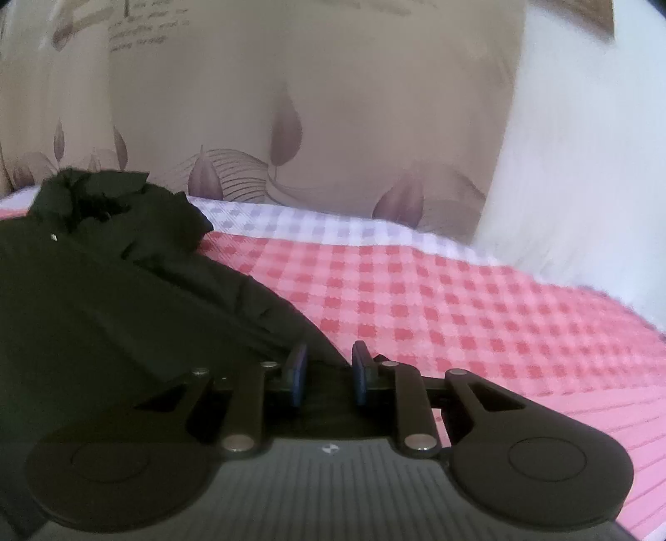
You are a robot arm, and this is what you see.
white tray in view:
No
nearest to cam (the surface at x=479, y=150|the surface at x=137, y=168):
The surface at x=479, y=150
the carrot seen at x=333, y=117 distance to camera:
Not in this picture
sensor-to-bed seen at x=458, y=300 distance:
9.8 inches
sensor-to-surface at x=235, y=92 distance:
11.2 inches
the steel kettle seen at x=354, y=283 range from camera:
Not in frame
